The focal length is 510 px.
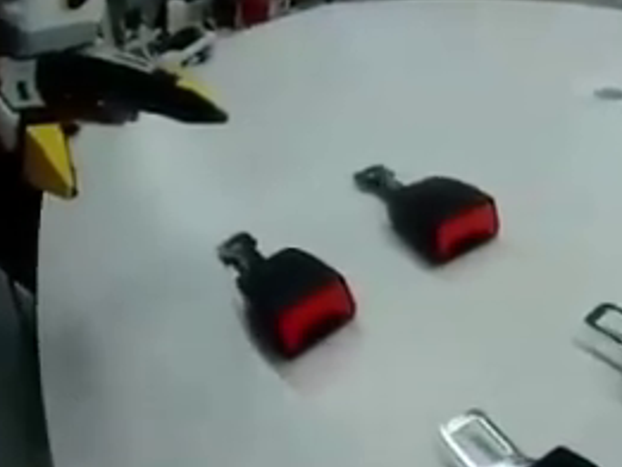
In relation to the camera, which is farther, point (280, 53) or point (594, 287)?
point (280, 53)

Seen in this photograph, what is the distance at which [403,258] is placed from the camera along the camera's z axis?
0.33 m

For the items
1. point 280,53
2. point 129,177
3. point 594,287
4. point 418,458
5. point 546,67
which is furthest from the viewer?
point 280,53

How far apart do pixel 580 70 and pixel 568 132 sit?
22.6 centimetres

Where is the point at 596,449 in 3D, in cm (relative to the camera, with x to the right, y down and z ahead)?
(11.5, 9.0, 17.0)

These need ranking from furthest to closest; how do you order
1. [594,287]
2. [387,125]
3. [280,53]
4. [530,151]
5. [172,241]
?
1. [280,53]
2. [387,125]
3. [172,241]
4. [530,151]
5. [594,287]

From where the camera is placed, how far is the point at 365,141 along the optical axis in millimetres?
520

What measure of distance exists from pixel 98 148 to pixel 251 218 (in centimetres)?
65.9

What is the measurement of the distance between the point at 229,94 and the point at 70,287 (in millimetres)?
565

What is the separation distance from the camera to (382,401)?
235 mm

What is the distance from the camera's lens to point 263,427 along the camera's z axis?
246mm

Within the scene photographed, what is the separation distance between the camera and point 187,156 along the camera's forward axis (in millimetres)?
676

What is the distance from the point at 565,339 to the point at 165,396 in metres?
0.23

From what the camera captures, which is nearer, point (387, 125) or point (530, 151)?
point (530, 151)

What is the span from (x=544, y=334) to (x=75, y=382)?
1.058 ft

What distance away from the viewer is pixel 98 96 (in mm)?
334

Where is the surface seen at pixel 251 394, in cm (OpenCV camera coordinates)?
(-3.6, 8.6, 27.0)

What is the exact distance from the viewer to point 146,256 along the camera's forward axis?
46.0 cm

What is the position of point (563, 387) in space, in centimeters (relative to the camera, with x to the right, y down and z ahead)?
(11.4, 7.1, 20.3)

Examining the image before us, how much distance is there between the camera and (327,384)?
0.842 ft

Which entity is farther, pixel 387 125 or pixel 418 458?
pixel 387 125

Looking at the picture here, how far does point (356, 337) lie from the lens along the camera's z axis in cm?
27.9

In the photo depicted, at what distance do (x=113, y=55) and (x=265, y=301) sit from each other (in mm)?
217
